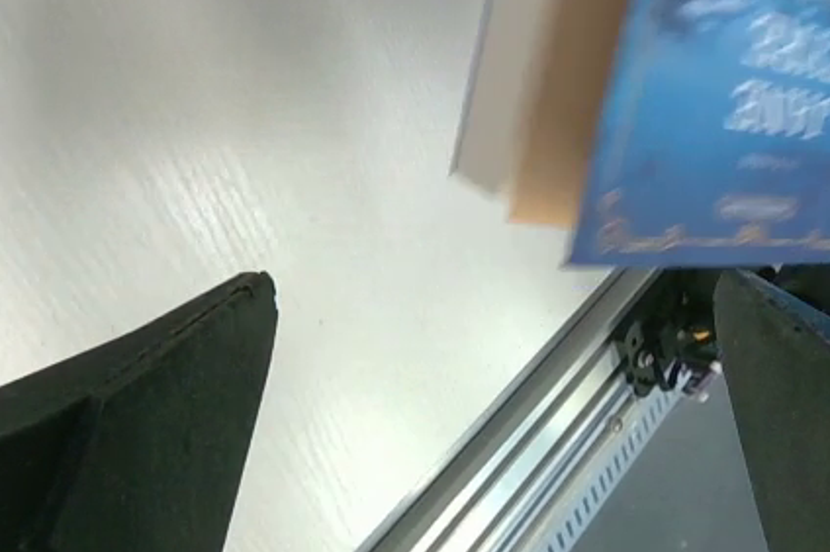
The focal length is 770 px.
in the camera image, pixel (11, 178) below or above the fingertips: Above.
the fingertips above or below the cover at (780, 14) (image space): Below.
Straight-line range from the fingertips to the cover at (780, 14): 12 centimeters.
